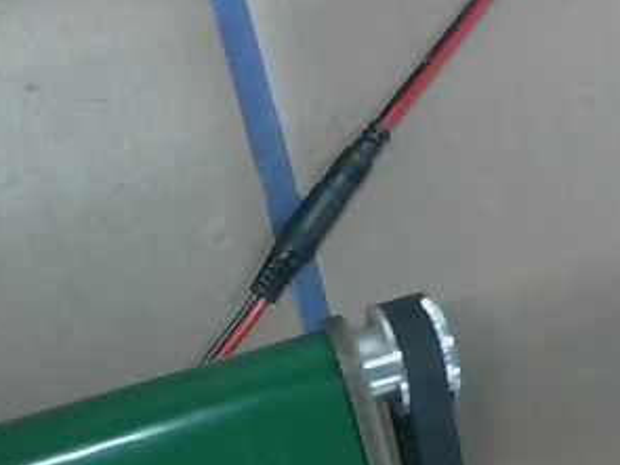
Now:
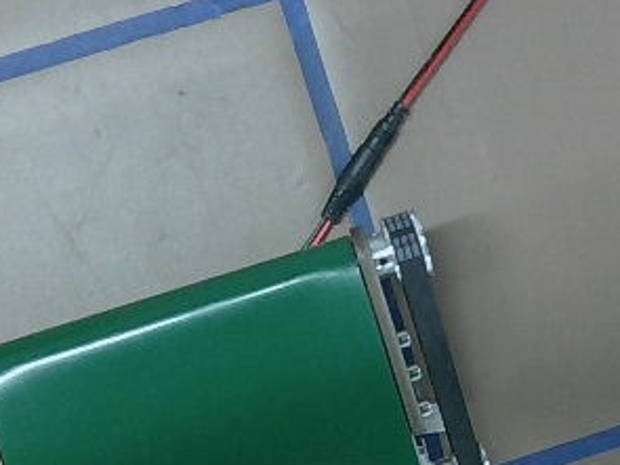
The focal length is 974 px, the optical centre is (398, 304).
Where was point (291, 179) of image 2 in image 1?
[204, 232]
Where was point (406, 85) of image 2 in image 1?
[388, 97]
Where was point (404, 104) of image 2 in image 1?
[384, 125]
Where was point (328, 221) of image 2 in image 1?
[262, 299]
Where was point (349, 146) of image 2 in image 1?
[298, 184]
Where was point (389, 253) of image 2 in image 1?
[392, 362]
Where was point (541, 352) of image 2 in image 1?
out of view
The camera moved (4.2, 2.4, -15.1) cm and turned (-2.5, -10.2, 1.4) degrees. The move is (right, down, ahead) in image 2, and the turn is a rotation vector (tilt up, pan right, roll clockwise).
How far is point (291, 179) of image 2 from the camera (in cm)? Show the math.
Match in image 1: (204, 232)
Lens distortion: small
Without the rotation = (204, 232) rotated by (2.5, 10.2, -1.4) degrees = (377, 193)
Parallax in x = 377 - 291 = 86 px
Pixels from centre = 377 - 398 = -21 px
Depth = (focal length * move right - pixels from centre * move ahead) / parallax = (974 * 4.2 - (-21) * (-15.1)) / 86 = (4090.8 - 317.1) / 86 = 3773.7 / 86 = 43.9 cm
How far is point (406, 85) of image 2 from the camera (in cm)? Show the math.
Match in image 1: (388, 97)
Lens distortion: small
Without the rotation = (388, 97) rotated by (2.5, 10.2, -1.4) degrees = (558, 47)
Parallax in x = 558 - 406 = 152 px
Pixels from centre = 558 - 398 = 160 px
Depth = (focal length * move right - pixels from centre * move ahead) / parallax = (974 * 4.2 - 160 * (-15.1)) / 152 = (4090.8 - (-2416)) / 152 = 6506.8 / 152 = 42.8 cm
